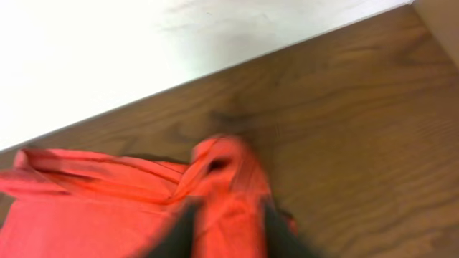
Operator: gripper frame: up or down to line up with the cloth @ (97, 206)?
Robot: down
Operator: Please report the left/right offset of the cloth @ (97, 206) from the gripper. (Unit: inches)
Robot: left: 8.0 in
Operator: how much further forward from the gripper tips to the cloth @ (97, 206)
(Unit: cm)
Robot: about 20.4 cm
